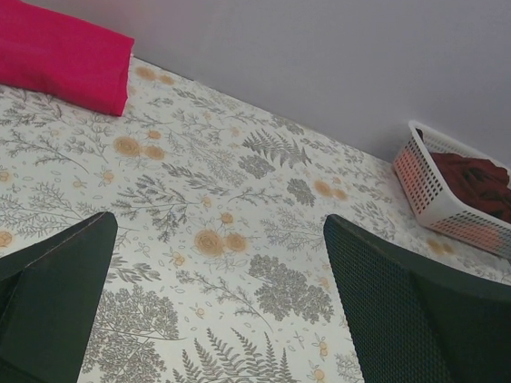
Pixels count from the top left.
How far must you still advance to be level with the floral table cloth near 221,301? 0.072 m.
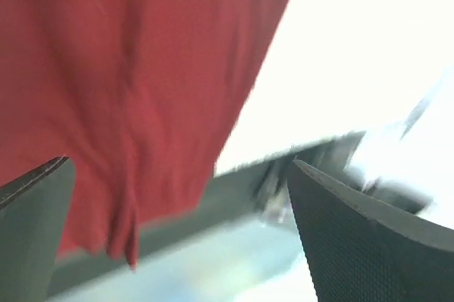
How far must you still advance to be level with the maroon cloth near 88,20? 0.078 m.
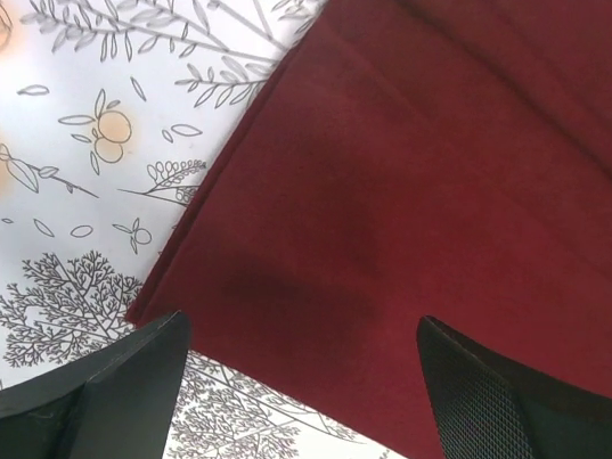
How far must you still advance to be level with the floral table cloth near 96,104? 0.044 m.
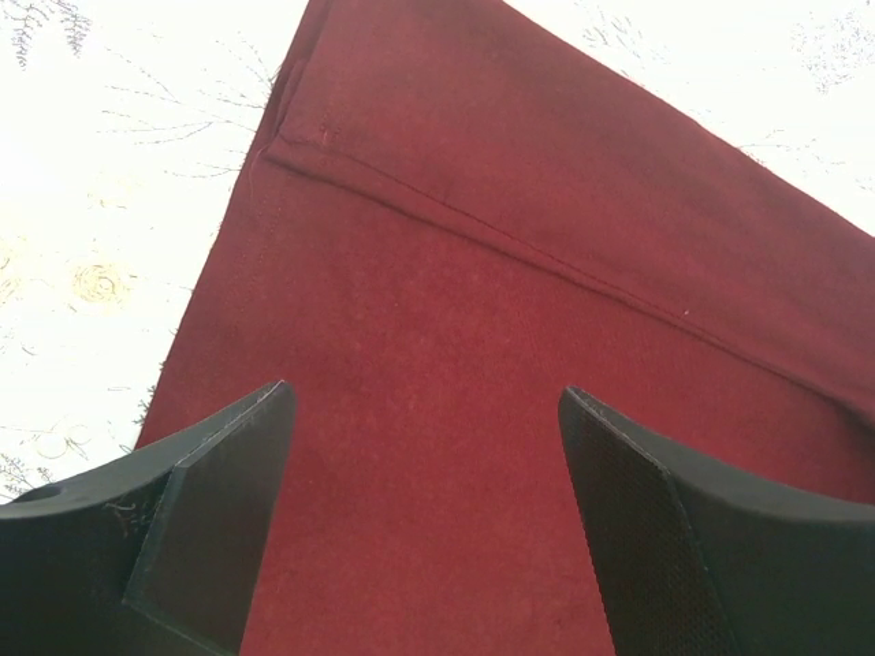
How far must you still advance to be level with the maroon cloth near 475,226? 0.118 m.
